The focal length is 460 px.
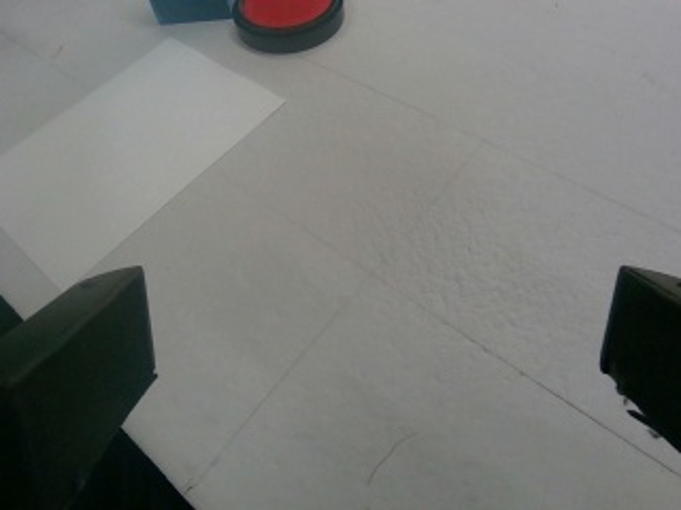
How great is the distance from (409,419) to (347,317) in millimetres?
45

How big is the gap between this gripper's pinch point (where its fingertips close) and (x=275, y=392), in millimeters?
83

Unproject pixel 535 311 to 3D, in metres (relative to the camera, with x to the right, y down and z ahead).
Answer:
(0.076, 0.022, 0.182)

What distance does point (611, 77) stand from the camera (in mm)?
243

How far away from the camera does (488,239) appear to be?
20.0 centimetres

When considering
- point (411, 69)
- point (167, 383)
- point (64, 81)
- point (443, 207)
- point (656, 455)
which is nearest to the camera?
point (656, 455)

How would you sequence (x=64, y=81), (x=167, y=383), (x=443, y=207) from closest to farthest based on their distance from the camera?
1. (x=167, y=383)
2. (x=443, y=207)
3. (x=64, y=81)

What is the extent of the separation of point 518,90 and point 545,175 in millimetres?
58

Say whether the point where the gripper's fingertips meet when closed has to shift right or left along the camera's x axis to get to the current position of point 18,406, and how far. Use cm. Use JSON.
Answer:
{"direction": "left", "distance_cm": 4.6}

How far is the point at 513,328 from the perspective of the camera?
0.18 meters

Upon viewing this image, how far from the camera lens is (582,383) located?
0.547 ft

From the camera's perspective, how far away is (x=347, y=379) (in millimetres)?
175

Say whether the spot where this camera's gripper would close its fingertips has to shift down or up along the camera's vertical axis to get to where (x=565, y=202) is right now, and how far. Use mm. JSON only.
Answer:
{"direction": "up", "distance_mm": 29}

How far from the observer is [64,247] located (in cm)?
21.7

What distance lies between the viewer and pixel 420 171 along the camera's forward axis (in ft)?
0.73

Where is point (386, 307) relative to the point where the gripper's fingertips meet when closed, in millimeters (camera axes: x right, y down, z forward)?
(11, 15, 76)

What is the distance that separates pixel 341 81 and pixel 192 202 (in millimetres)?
107

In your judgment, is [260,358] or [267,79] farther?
[267,79]

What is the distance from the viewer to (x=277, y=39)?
0.875 ft

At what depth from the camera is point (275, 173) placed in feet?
0.75

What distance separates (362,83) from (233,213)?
4.13 inches

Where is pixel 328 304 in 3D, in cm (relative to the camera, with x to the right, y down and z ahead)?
(-0.5, 2.1, 19.1)

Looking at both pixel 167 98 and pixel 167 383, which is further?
pixel 167 98

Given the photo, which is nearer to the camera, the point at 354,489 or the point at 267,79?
the point at 354,489

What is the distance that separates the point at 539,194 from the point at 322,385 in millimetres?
128

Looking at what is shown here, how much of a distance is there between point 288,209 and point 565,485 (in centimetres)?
15.2

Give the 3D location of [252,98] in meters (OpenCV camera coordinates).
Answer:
(-0.050, -0.087, 0.257)
